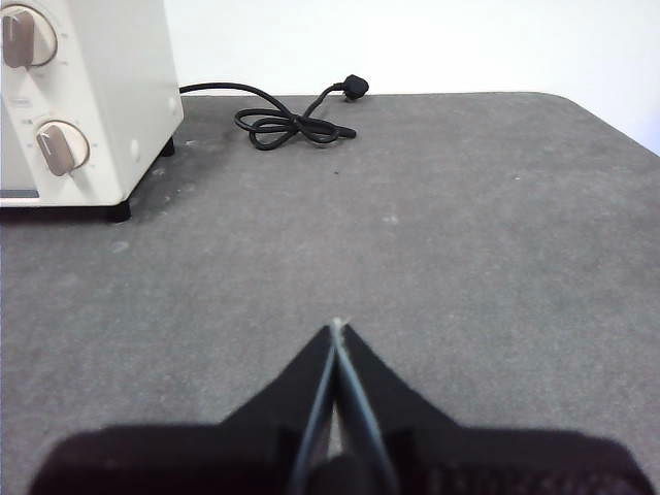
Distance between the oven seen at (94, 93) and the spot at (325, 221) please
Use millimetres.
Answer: 201 mm.
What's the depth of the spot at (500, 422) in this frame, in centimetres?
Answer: 24.5 cm.
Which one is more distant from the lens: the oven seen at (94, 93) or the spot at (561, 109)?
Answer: The spot at (561, 109).
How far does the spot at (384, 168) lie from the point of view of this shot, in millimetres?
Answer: 512 mm.
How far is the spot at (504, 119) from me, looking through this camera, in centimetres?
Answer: 64.8 cm.
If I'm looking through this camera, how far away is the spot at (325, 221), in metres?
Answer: 0.415 m.
